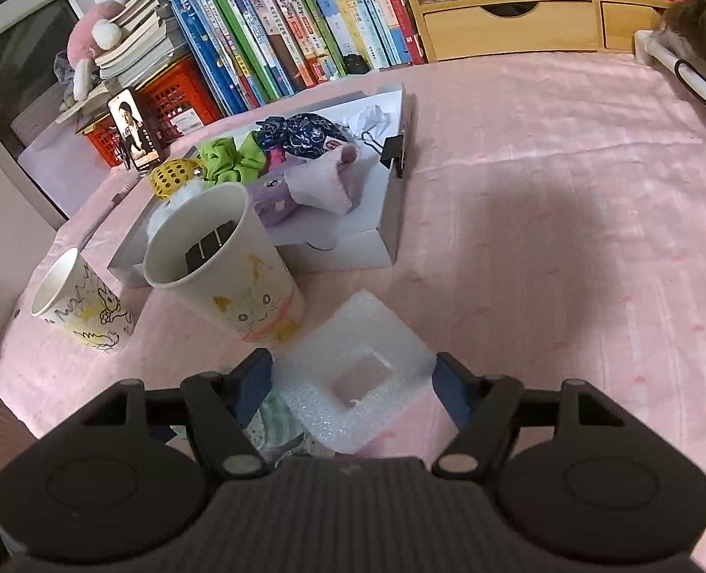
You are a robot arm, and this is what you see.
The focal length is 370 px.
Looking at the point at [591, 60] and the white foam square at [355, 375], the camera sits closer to the white foam square at [355, 375].
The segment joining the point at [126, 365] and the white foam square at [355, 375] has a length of 25.1 centimeters.
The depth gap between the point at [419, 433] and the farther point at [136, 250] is 17.2 centimeters.
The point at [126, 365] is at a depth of 27.7 centimeters.
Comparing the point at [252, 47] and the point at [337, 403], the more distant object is the point at [252, 47].
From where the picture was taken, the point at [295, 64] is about 50.6 centimeters away.
